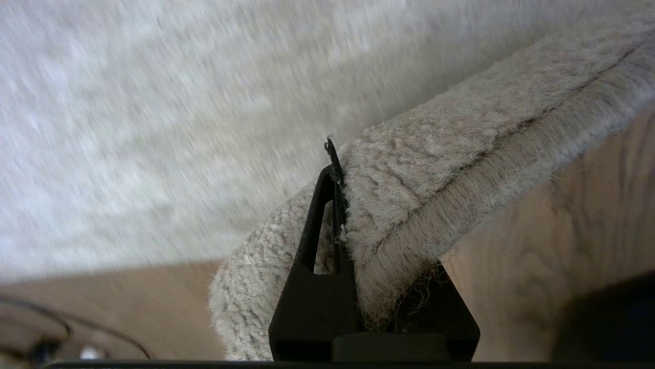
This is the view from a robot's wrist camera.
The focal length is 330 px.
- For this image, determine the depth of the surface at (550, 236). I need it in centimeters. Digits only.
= 37.8
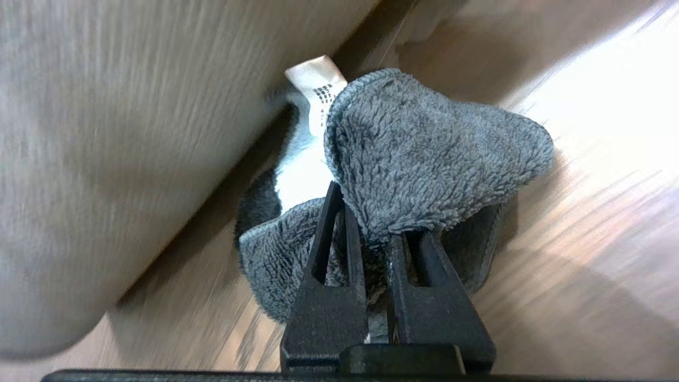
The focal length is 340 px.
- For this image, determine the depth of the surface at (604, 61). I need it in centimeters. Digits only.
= 13.4
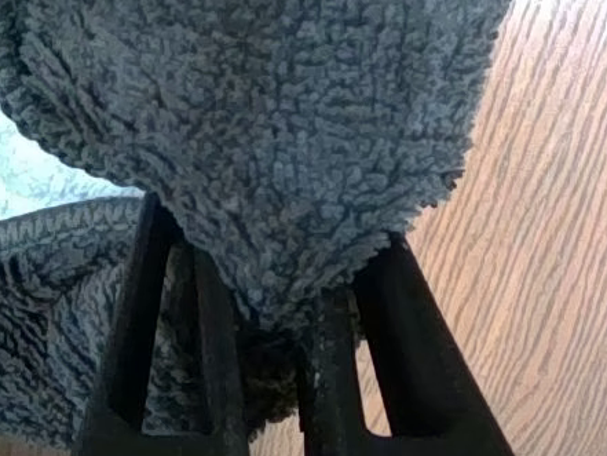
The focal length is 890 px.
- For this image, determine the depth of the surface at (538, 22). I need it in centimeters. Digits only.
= 43.5
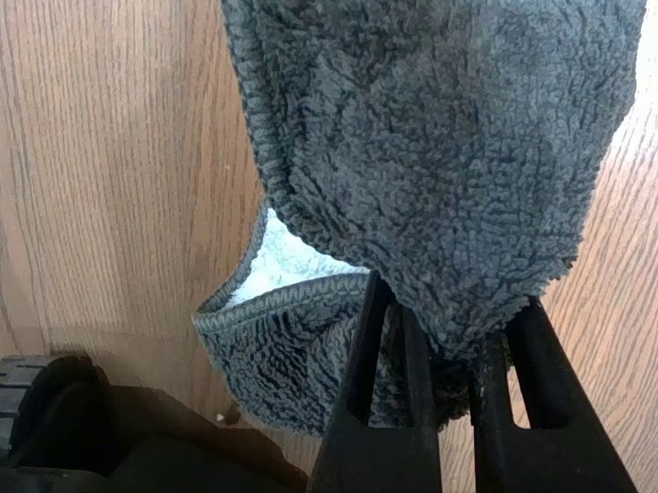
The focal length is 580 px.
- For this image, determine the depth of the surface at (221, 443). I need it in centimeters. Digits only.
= 53.1
